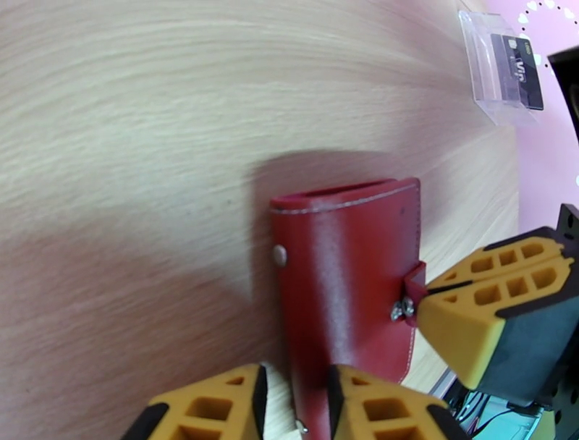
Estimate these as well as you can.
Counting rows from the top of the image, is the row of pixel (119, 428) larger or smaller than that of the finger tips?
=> larger
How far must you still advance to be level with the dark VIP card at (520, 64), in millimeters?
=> 206 mm
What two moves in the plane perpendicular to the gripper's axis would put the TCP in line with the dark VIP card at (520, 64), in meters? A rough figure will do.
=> 0.24 m to the right and 0.14 m up
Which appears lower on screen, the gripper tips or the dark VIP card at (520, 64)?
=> the gripper tips
